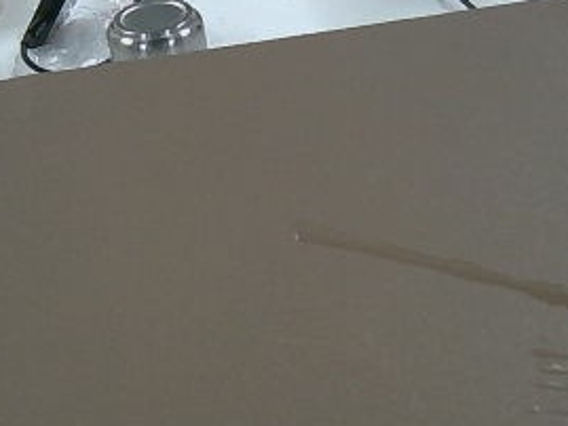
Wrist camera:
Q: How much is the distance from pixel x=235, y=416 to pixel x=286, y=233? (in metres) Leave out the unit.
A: 0.077
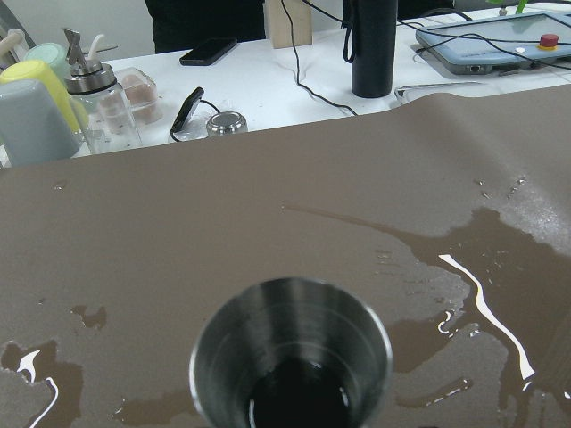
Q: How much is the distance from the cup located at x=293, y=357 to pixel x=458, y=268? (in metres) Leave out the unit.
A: 0.172
